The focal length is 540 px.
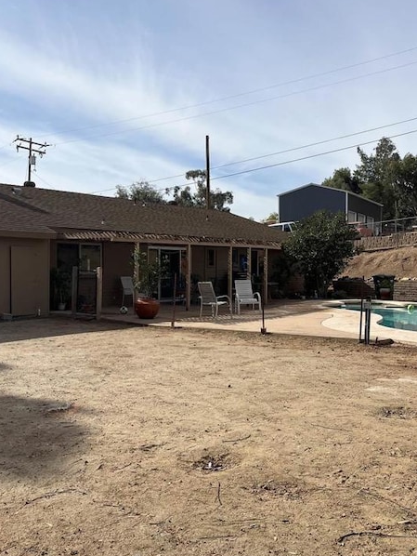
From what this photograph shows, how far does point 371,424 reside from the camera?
502cm

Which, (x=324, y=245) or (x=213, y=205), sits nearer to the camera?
(x=324, y=245)

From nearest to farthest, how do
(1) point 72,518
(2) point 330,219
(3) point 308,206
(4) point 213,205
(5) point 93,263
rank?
(1) point 72,518 < (5) point 93,263 < (2) point 330,219 < (3) point 308,206 < (4) point 213,205

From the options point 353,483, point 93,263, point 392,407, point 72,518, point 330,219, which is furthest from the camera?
point 330,219

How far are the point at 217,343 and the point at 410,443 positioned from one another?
19.6ft

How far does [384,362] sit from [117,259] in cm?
1085

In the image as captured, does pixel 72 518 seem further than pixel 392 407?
No

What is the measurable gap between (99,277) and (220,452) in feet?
32.8

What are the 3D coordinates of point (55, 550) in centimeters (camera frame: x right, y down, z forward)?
(-80, 141, 279)

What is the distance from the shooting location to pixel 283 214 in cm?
4541

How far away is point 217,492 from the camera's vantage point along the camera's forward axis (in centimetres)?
353

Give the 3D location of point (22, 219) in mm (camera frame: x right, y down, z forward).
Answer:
(-5220, -1632, 15025)

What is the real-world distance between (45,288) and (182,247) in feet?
18.2

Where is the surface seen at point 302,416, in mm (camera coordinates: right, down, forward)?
(902, 1330, 5270)

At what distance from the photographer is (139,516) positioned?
10.4ft

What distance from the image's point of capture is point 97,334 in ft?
37.6

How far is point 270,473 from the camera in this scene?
3839 mm

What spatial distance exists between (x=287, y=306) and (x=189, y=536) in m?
15.5

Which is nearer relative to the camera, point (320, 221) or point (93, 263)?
point (93, 263)

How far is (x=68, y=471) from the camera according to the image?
383cm

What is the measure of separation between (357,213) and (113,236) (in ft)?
102

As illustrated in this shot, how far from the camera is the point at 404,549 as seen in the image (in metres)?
2.86

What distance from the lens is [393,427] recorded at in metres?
4.93
